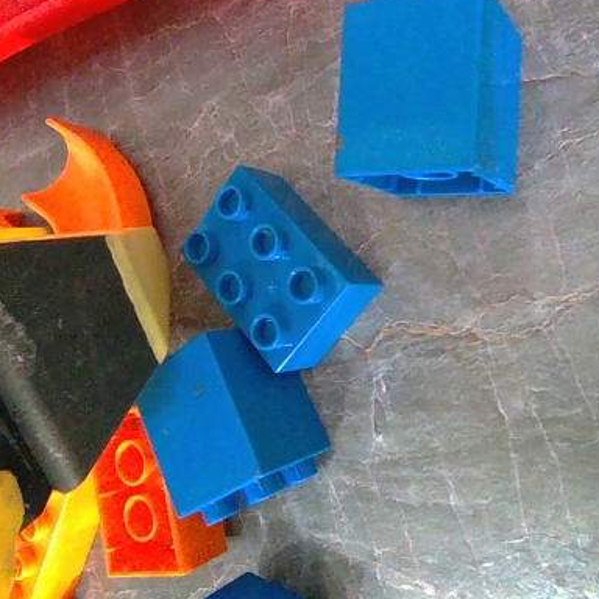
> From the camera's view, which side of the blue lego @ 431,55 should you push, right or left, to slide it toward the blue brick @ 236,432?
right
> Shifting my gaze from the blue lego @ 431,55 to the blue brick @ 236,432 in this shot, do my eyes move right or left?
left
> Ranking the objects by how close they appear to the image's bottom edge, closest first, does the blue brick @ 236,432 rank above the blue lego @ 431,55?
yes
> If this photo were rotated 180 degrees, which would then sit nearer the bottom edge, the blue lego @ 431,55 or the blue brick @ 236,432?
the blue lego
